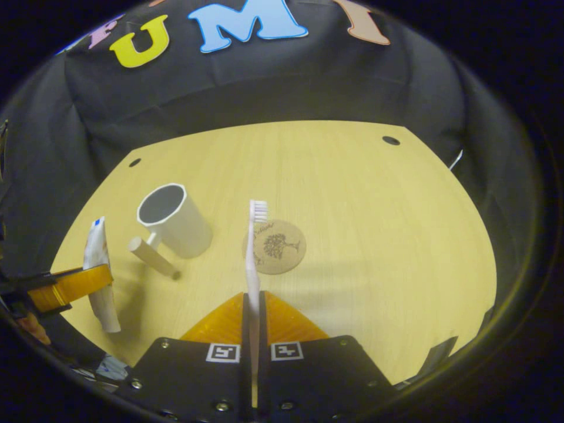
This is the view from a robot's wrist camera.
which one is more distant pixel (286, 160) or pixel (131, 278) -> Pixel (286, 160).
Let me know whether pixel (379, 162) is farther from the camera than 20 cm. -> Yes.
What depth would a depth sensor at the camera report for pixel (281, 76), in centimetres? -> 44.4 cm.
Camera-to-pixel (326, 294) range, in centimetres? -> 20.8 cm.
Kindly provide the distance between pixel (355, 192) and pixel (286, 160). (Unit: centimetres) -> 17.1 cm.
